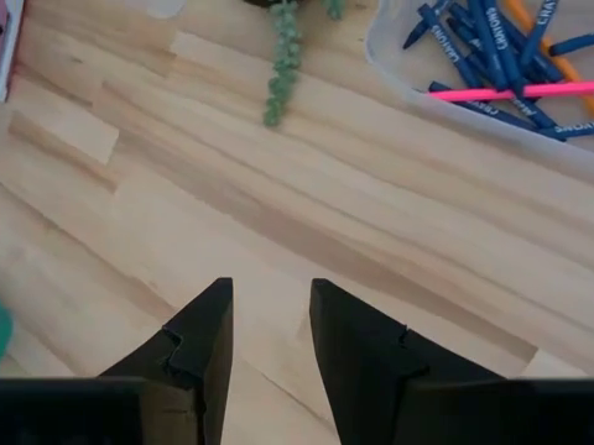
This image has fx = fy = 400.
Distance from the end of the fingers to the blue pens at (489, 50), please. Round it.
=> 27 cm
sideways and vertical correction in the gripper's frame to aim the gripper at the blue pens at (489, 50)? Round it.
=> right: 16 cm, up: 7 cm
